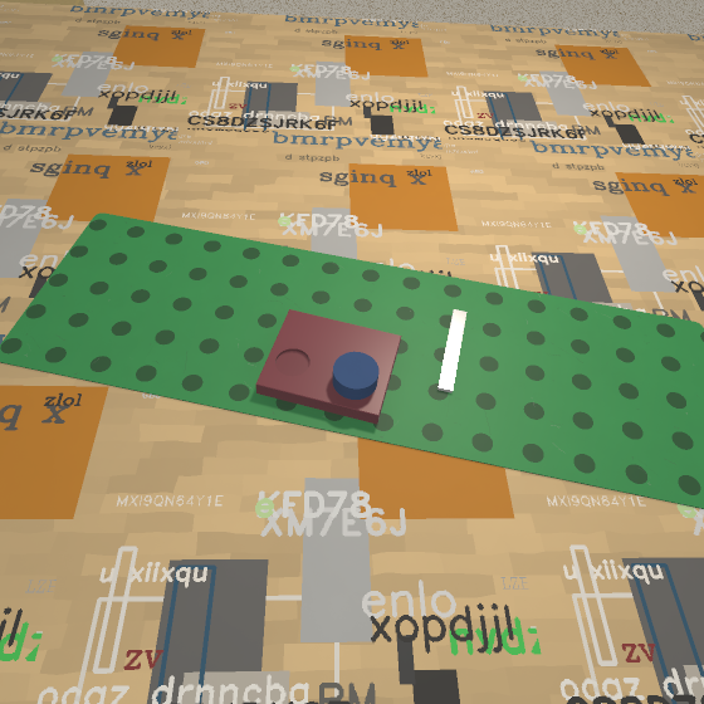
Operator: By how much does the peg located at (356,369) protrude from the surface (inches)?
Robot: 0.7 inches
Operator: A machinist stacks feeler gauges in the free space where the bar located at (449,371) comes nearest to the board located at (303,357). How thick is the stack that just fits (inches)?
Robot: 1.7 inches
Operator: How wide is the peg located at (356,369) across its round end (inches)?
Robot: 1.6 inches
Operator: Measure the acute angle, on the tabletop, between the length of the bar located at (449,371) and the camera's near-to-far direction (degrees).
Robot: 10°
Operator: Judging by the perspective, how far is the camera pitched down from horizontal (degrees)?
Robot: 52°
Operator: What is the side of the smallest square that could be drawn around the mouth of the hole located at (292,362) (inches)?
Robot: 1.2 inches
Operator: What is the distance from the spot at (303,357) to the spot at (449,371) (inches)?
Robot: 5.4 inches
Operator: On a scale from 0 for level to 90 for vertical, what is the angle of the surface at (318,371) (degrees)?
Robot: 0°
